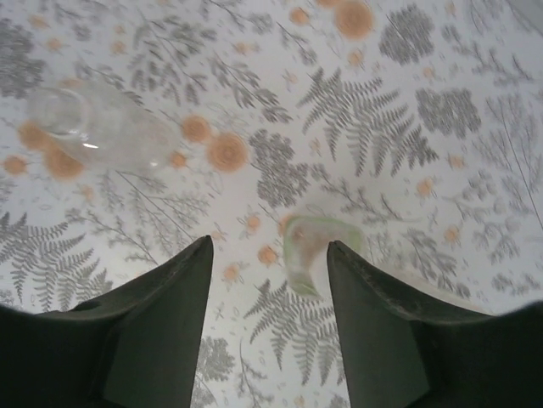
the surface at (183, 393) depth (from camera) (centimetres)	10.3
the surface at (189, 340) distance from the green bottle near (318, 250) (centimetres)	25.7
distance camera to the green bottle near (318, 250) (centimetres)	35.5
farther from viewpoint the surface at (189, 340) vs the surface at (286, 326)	surface at (286, 326)
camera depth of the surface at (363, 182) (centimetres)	35.4
